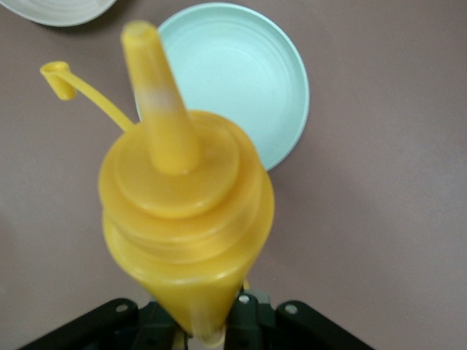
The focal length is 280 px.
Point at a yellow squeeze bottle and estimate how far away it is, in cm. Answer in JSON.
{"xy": [185, 189], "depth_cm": 6.2}
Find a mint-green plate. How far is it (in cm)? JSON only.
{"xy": [237, 65], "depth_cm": 32.4}
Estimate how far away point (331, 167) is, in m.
0.373
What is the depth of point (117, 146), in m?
0.067
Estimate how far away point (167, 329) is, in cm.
9.2
